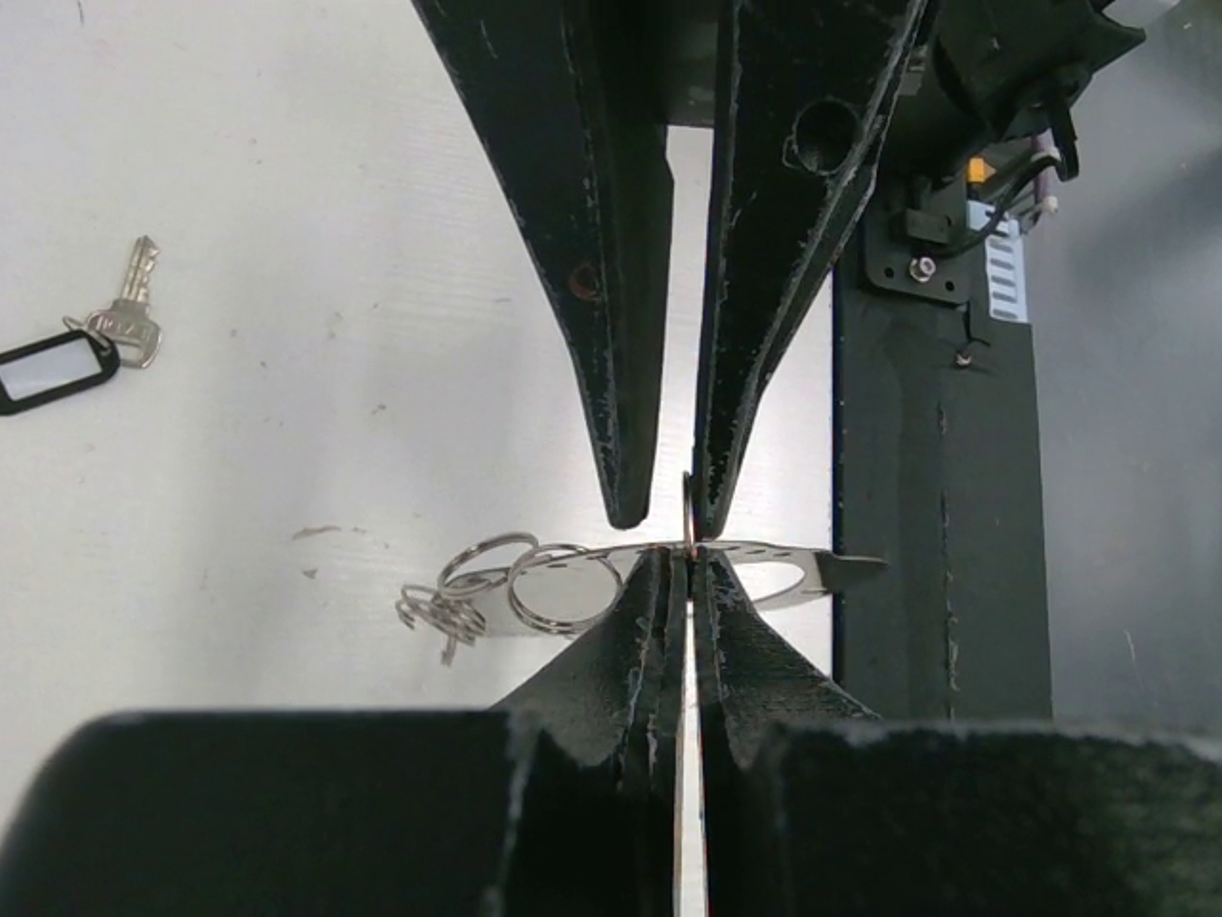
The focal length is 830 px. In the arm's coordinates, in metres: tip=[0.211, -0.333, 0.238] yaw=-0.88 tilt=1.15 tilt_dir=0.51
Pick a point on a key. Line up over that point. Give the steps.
Key: pixel (65, 356)
Going straight down, the gripper lands at: (512, 624)
Error right in the image ≈ -0.171 m
Error up in the image ≈ 0.093 m
Image right, in the arm's axes = (cos(yaw), sin(yaw)) = (cos(-0.88), sin(-0.88)) = (0.637, -0.771)
Image up, in the arm's axes = (-sin(yaw), cos(yaw)) = (0.771, 0.637)
Move = error right · image right + error up · image up = -0.171 · (0.637, -0.771) + 0.093 · (0.771, 0.637) = (-0.037, 0.191) m
Goal = tip + move = (0.211, -0.333) + (-0.037, 0.191) = (0.174, -0.142) m
Length of the move = √((-0.037)² + 0.191²) = 0.195 m
Lined up to begin with (within 0.02 m)? 0.195 ≥ 0.02, so no
